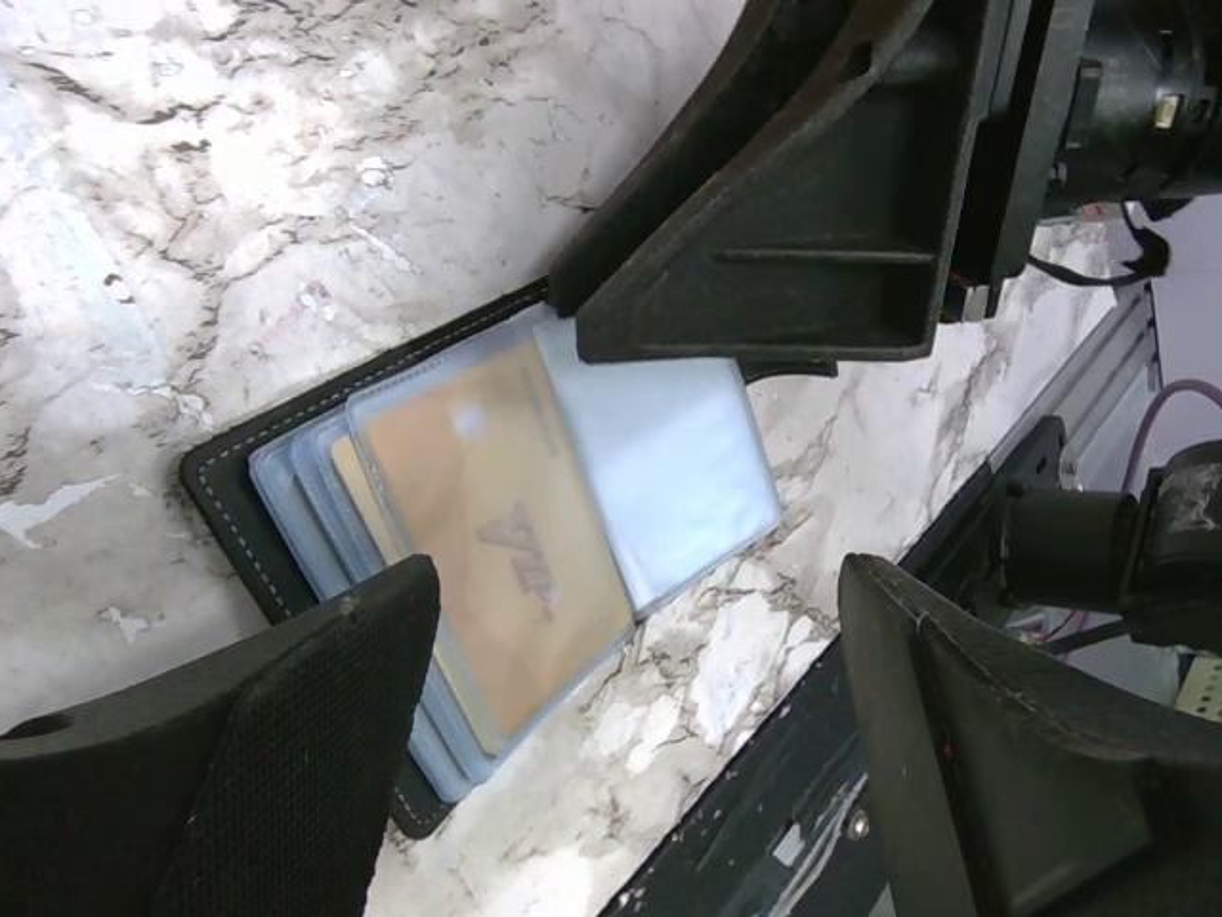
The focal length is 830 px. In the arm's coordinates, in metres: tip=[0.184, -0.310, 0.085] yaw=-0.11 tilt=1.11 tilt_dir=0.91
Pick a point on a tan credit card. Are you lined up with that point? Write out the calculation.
Tan credit card: pixel (470, 447)
Spot straight below the gripper: (452, 548)
Offset right in the image ≈ 0.007 m
Offset up in the image ≈ 0.023 m
Image right, in the arm's axes = (cos(yaw), sin(yaw)) = (cos(-0.11), sin(-0.11)) = (0.994, -0.110)
Image up, in the arm's axes = (-sin(yaw), cos(yaw)) = (0.110, 0.994)
Move = offset right · image right + offset up · image up = 0.007 · (0.994, -0.110) + 0.023 · (0.110, 0.994) = (0.009, 0.022) m
Target = tip + move = (0.184, -0.310) + (0.009, 0.022) = (0.193, -0.288) m
Distance to move = √(0.009² + 0.022²) = 0.024 m
Lined up (within 0.02 m)? 0.024 ≥ 0.02, so no
